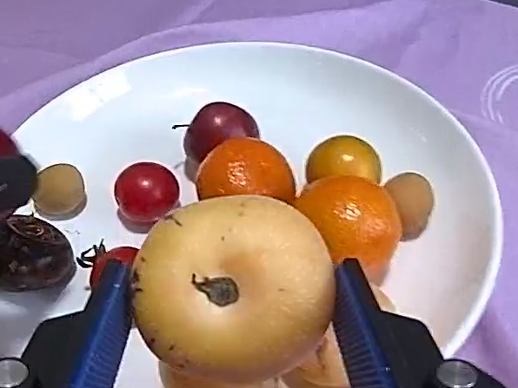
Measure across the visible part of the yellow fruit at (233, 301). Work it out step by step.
Physical span ~ 4.2 cm
Opposite edges: (233, 196), (233, 383)
Span in pixels = 383 - 196 = 187 px
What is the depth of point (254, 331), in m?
0.105
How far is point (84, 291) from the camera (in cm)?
23.8
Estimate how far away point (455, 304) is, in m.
0.194
